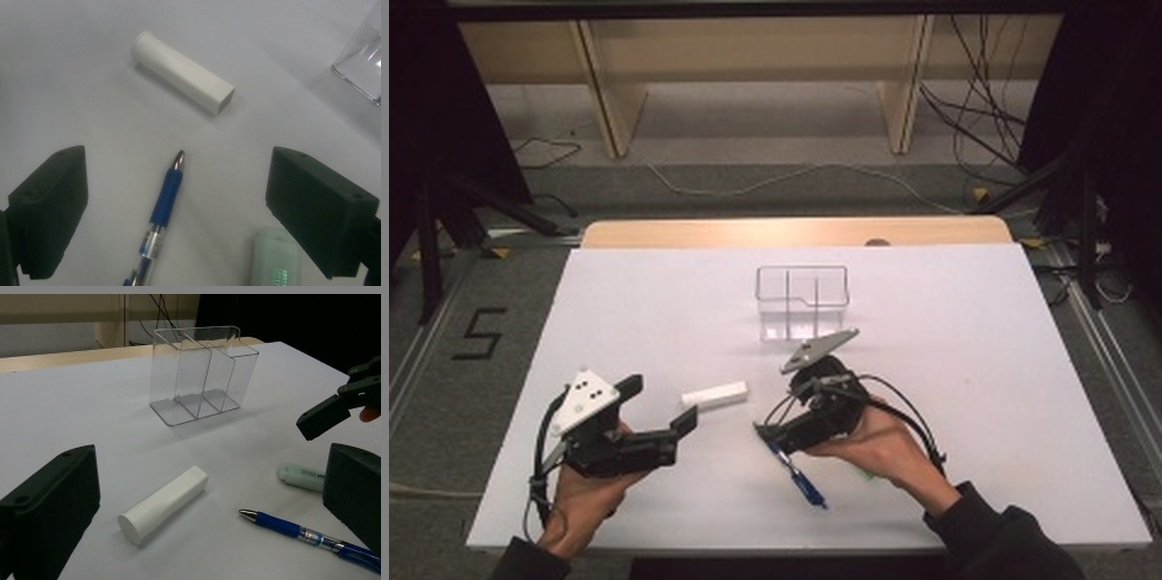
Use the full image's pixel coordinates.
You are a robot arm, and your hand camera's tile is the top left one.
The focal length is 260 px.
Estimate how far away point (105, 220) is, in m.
0.176
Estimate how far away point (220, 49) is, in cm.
22.8
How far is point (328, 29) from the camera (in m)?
0.223
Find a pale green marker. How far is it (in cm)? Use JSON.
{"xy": [274, 260], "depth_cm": 14.1}
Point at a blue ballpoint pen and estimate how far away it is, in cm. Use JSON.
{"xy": [163, 206], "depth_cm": 16.6}
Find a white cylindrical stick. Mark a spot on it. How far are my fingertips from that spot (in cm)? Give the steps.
Where the fingertips would meet: at (173, 158), depth ~ 11.2 cm
White cylindrical stick: at (182, 72), depth ~ 19.7 cm
Forward = object depth - fingertip depth = 19.7 - 11.2 = 8.5 cm
Right of the fingertips ~ 1.4 cm
Down from the fingertips ~ -6.0 cm
Total distance = sqrt(forward**2 + right**2 + down**2) = sqrt(8.5**2 + 1.4**2 + (-6.0)**2) = 10.5 cm
